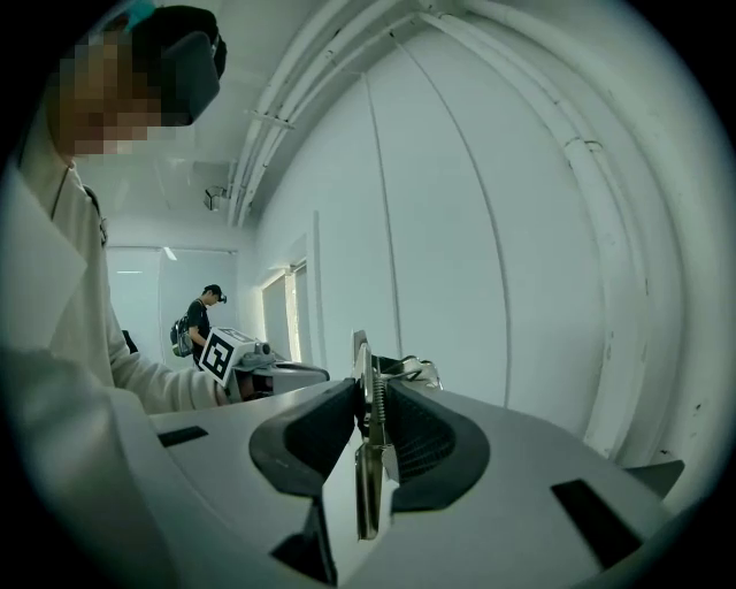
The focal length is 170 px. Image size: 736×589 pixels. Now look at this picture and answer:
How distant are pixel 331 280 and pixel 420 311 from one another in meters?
0.476

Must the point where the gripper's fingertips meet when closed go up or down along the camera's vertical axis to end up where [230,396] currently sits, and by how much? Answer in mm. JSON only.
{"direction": "down", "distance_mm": 91}

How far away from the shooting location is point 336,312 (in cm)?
79.4

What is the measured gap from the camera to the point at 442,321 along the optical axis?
454 mm

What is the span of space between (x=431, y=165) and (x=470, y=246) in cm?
29.4

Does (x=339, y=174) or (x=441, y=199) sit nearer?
(x=441, y=199)

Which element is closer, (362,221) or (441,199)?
(441,199)

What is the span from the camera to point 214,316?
2.125m

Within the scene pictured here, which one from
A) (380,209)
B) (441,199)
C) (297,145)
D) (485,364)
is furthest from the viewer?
(297,145)

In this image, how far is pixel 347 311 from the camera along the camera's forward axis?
28.91 inches

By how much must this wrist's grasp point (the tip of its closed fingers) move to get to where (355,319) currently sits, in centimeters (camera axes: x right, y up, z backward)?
(-5.4, -4.9, -59.3)

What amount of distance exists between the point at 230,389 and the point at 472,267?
53.7cm

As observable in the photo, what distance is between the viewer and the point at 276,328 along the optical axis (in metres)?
1.994

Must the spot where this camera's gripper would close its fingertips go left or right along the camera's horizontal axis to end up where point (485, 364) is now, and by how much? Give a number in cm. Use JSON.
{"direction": "right", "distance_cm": 29.4}

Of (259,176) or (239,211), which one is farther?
(239,211)

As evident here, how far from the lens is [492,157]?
328 mm

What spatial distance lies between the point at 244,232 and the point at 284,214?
170.7 centimetres

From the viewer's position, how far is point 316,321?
869mm

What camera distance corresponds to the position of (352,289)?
28.07 inches

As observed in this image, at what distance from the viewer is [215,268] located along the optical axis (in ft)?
7.074

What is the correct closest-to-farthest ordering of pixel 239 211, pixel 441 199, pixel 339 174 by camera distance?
pixel 441 199
pixel 339 174
pixel 239 211

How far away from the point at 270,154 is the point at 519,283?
199.6cm

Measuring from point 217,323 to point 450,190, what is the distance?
10.474ft

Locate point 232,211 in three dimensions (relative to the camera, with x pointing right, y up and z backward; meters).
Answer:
(-1.928, 1.161, -1.910)

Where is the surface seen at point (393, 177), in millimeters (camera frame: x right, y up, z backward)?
(82, 419, -553)

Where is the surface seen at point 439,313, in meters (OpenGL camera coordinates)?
(0.190, -0.053, -0.459)

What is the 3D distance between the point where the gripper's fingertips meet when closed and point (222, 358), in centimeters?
22.1
